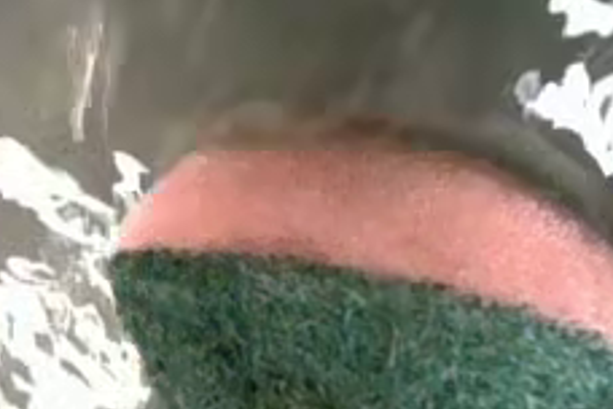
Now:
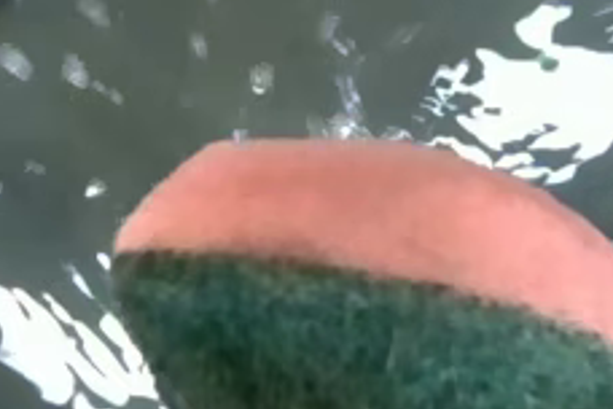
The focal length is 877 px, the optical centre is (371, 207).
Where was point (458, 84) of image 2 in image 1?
hidden
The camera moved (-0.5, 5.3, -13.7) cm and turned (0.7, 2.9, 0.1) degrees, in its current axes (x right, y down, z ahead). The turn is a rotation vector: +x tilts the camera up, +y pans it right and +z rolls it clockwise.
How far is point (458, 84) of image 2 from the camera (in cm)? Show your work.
Match in image 1: hidden, so can't triangulate
Depth by eye ≈ 22.8 cm
